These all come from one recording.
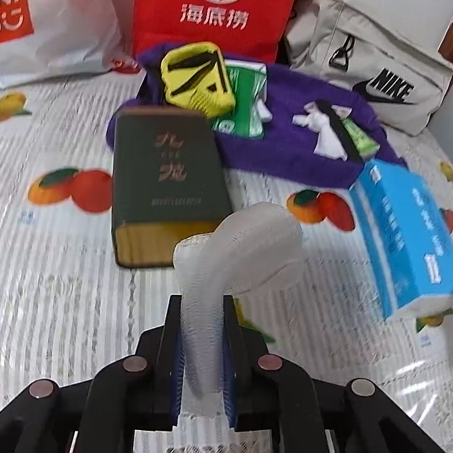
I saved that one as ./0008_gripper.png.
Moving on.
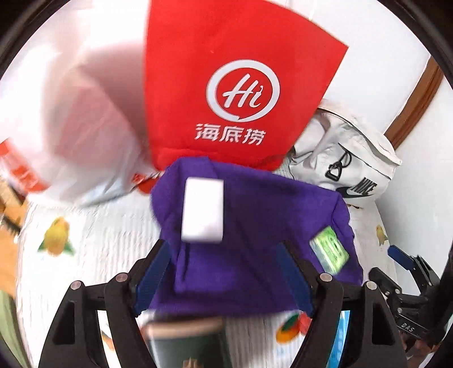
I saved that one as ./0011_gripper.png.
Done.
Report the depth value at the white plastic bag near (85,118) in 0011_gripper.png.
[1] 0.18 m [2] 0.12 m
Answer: 2
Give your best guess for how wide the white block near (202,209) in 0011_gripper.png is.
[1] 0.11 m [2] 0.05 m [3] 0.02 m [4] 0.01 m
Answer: 2
